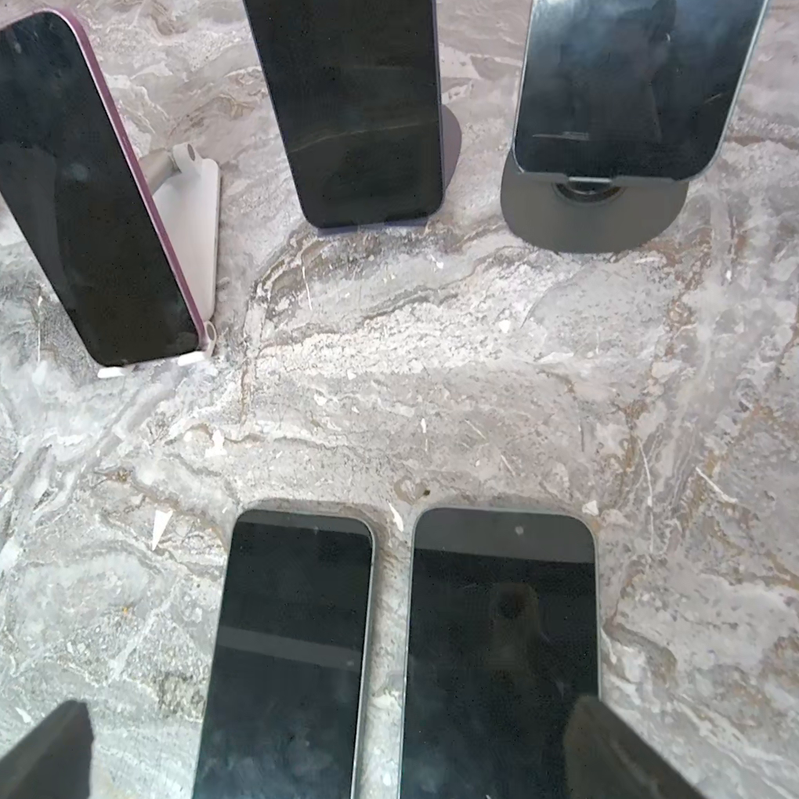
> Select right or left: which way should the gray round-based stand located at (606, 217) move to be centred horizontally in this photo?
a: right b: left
b
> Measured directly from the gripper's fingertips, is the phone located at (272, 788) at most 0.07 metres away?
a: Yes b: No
b
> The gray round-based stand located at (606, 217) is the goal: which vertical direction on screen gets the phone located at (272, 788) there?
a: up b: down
a
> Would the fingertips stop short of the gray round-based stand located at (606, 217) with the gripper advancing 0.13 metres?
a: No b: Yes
b
